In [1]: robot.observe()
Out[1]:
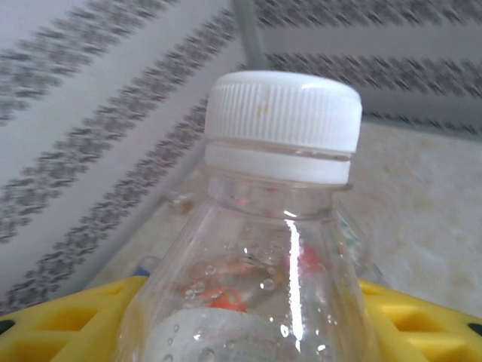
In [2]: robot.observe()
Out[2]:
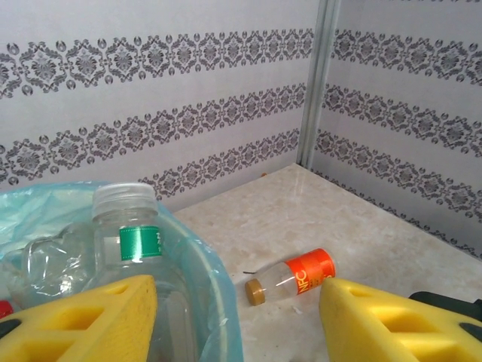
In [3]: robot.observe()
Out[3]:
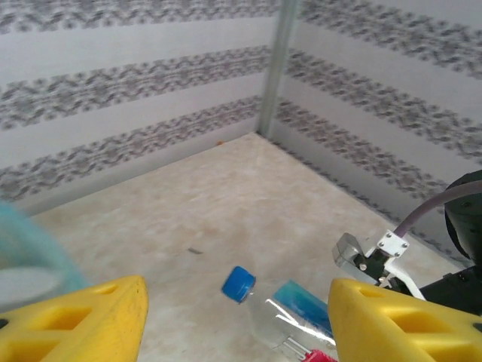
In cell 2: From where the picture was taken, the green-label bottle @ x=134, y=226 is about 18.2 cm away.
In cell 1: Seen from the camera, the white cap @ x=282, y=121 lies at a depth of 7.7 cm.
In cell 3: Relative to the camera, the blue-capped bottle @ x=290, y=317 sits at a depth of 27.5 cm.
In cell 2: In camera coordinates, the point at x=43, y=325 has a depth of 6.3 cm.
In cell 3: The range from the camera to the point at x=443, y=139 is 57.7 cm.
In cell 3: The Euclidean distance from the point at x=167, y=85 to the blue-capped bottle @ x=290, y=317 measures 50.4 cm.
